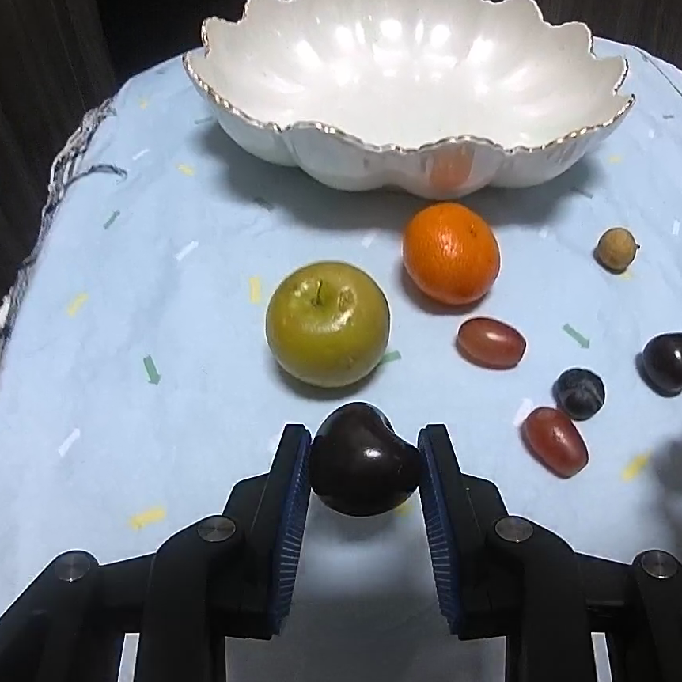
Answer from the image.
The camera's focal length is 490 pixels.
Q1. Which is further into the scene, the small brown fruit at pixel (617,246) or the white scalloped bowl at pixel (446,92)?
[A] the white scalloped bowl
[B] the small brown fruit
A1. A

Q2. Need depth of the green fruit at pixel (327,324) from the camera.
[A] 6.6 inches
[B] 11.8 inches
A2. A

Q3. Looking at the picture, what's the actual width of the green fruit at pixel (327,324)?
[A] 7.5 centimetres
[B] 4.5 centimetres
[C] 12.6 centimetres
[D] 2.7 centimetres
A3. B

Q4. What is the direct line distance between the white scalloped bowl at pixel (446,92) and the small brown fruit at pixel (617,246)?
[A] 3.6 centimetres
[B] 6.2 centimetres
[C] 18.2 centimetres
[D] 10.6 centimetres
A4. C

